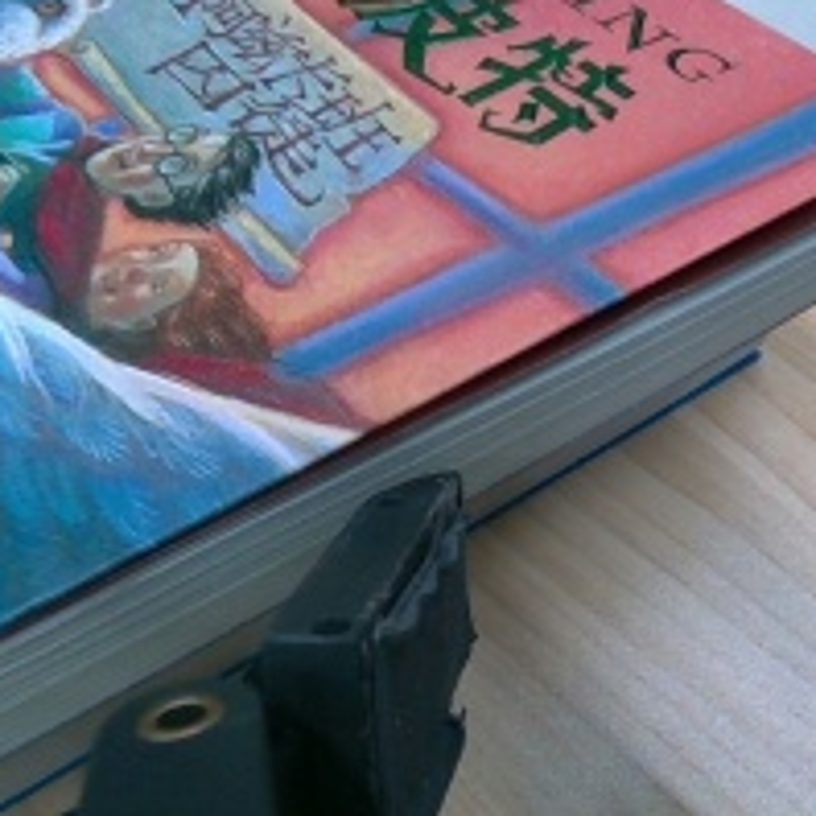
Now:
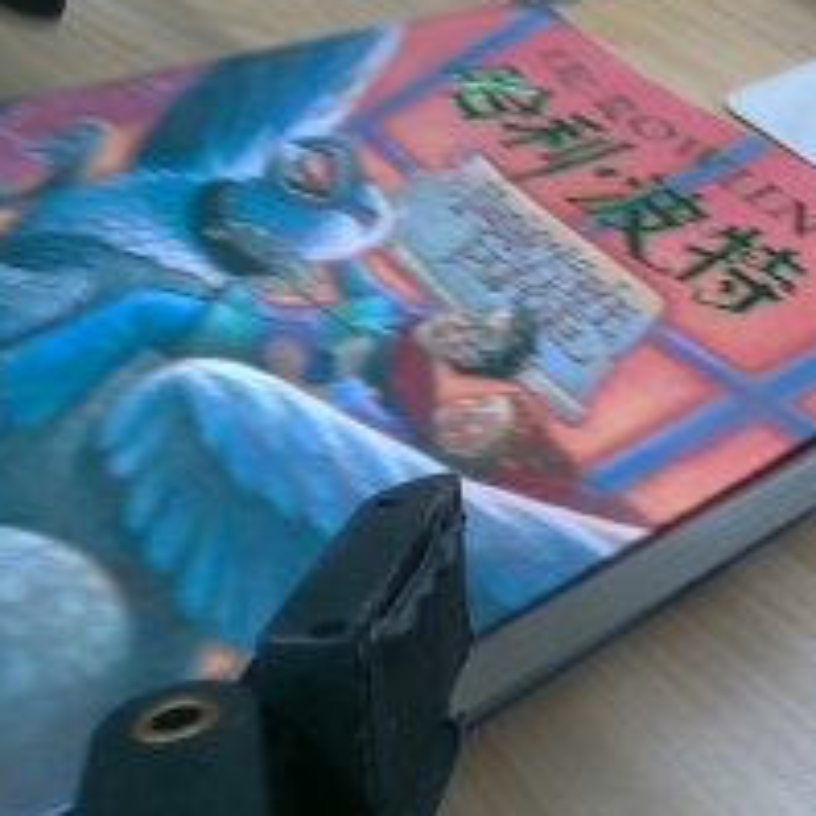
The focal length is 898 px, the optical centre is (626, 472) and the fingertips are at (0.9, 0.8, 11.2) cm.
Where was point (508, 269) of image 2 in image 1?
[236, 83]
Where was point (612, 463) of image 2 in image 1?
[322, 339]
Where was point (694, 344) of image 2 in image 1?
[468, 181]
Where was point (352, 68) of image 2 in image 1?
out of view
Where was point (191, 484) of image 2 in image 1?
out of view
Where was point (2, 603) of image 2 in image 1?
out of view
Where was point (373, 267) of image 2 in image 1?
[47, 74]
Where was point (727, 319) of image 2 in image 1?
[519, 150]
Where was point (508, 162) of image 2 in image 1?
out of view
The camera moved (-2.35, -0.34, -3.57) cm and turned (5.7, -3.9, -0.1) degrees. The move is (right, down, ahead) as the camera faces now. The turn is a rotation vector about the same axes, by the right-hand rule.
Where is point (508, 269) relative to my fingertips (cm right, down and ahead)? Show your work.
Same point in image 1: (236, 83)
Lens distortion: small
Corrected for the turn = (236, 83) rotated by (-5.7, 3.9, 0.1) degrees = (320, 193)
Parallax in x = 320 − 508 = -188 px
Pixels from centre = 320 − 626 = -306 px
Depth = (focal length × move right − pixels from centre × move ahead) / parallax = (898 × (-2.35) − (-306) × (-3.57)) / (-188) = (-2110.3 − 1092.42) / (-188) = -3202.72 / (-188) = 17.0 cm
Right of the camera = (x − centre x) × depth / focal length = (508 − 626) × 17.0 / 898 = -2.2 cm
Down from the camera = (y − centre y) × depth / focal length = (269 − 472) × 17.0 / 898 = -3.8 cm
From the fingertips = (right, down, depth) − fingertips = (-2.2, -3.8, 17.0) − (0.9, 0.8, 11.2) = (-3.1, -4.6, 5.8) cm
Would closing now pinch that exact spot? no
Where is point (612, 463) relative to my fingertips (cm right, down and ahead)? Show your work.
Same point in image 1: (322, 339)
Lens distortion: small
Corrected for the turn = (322, 339) rotated by (-5.7, 3.9, 0.1) degrees = (391, 431)
Parallax in x = 391 − 612 = -221 px
Pixels from centre = 391 − 626 = -235 px
Depth = (focal length × move right − pixels from centre × move ahead) / parallax = (898 × (-2.35) − (-235) × (-3.57)) / (-221) = (-2110.3 − 838.95) / (-221) = -2949.25 / (-221) = 13.3 cm
Right of the camera = (x − centre x) × depth / focal length = (612 − 626) × 13.3 / 898 = -0.2 cm
Down from the camera = (y − centre y) × depth / focal length = (463 − 472) × 13.3 / 898 = -0.1 cm
From the fingertips = (right, down, depth) − fingertips = (-0.2, -0.1, 13.3) − (0.9, 0.8, 11.2) = (-1.1, -0.9, 2.1) cm
Would closing now pinch that exact spot? no
